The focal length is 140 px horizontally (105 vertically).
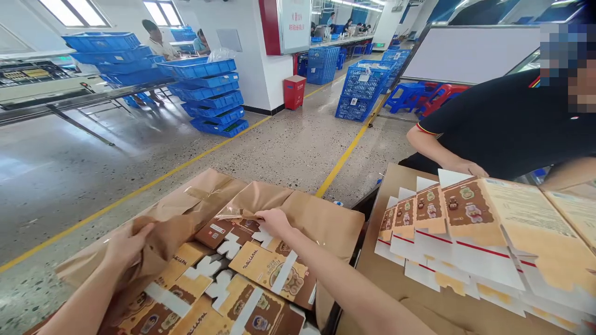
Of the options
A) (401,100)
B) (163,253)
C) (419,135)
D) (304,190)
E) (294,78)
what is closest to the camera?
(163,253)

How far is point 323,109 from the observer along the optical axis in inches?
99.03

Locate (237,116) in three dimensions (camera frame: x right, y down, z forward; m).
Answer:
(-0.710, -0.855, 1.805)

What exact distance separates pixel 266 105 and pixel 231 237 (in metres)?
2.136

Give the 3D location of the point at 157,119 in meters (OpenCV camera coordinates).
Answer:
(-2.308, -1.083, 2.423)

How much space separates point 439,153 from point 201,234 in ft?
2.981

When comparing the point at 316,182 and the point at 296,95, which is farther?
the point at 296,95

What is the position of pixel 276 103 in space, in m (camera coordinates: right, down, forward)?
(-0.269, -1.276, 2.140)

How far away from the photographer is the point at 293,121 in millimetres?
2183

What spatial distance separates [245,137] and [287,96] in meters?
1.083

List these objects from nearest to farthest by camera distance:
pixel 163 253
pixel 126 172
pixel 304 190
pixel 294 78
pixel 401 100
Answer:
1. pixel 163 253
2. pixel 304 190
3. pixel 126 172
4. pixel 294 78
5. pixel 401 100

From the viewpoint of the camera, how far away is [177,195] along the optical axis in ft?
2.170

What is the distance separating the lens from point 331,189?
134.1cm

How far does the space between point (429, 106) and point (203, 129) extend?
3295 millimetres

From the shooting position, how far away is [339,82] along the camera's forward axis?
146.11 inches

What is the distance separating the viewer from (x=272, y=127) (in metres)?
2.026

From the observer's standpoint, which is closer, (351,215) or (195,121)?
(351,215)

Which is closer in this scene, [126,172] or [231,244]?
[231,244]

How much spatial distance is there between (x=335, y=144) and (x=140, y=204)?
217.9cm

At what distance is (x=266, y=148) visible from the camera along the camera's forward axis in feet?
5.618

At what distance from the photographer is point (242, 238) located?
370 mm

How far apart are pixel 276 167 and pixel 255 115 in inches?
47.29

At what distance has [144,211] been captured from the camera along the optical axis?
2.025 ft
